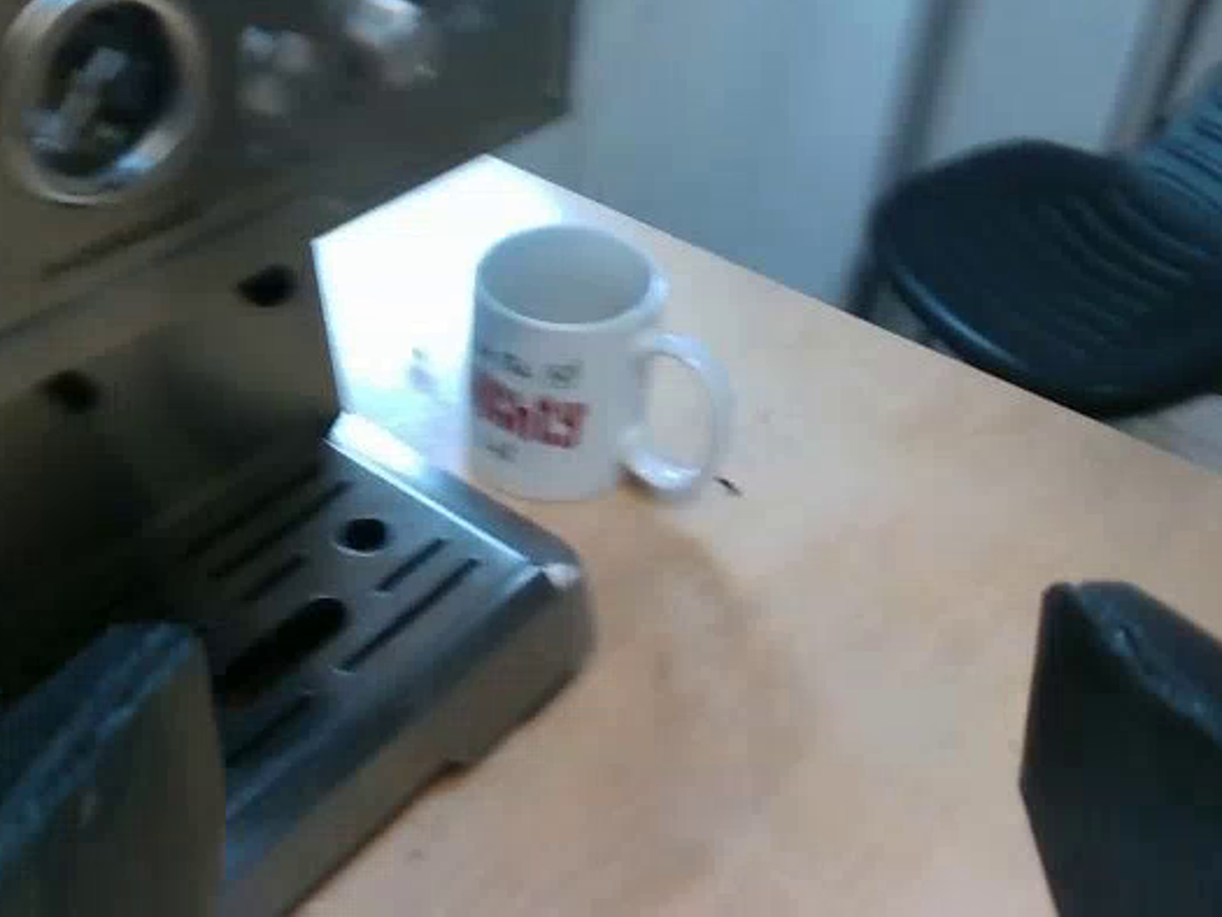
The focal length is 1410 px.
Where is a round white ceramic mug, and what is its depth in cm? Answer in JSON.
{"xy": [562, 359], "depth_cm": 55.5}
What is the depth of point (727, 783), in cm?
49.5
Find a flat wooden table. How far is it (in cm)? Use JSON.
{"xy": [864, 569], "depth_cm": 58.8}
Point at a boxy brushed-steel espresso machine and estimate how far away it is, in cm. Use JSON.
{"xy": [166, 57], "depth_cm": 27.9}
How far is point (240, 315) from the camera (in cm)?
48.5
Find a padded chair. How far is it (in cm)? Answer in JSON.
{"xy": [1097, 243], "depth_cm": 115.1}
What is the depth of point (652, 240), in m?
0.784
